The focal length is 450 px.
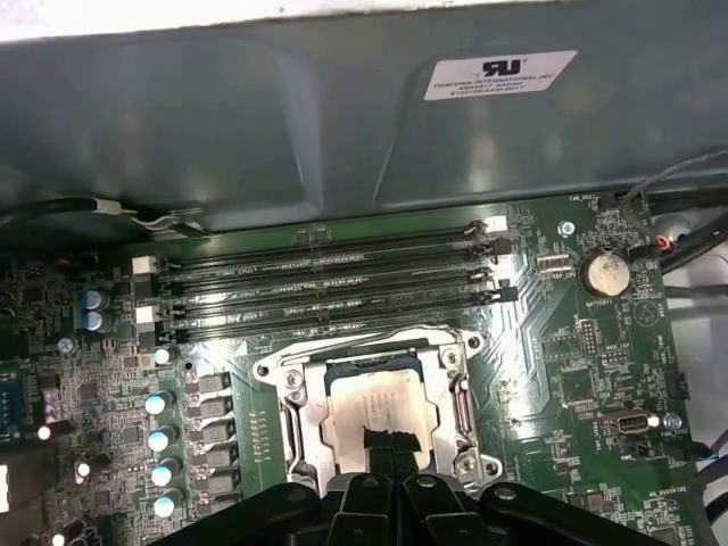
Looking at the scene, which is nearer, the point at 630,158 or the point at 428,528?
the point at 428,528

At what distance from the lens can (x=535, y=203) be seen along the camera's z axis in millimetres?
216

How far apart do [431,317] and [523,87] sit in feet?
0.39

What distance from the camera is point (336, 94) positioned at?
0.10m

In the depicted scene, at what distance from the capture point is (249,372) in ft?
0.66

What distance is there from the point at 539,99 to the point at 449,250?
0.10 metres

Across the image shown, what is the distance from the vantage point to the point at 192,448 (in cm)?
19.5

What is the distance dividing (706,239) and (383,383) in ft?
0.60

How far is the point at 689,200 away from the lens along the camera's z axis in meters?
0.24

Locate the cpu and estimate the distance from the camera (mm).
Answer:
(375, 411), 193 mm

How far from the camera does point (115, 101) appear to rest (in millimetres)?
95

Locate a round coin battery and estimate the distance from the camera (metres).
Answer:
[607,273], 0.208 metres

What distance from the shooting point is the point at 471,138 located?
5.35 inches

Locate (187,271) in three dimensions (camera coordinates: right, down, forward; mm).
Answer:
(-78, -4, 200)

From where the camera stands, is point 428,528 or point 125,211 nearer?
point 428,528

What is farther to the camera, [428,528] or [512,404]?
[512,404]

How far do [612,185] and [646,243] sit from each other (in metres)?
0.03

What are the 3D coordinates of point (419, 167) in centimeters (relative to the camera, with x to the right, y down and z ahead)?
(2.0, -3.9, 15.8)

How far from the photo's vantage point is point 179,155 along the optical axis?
12.9 centimetres
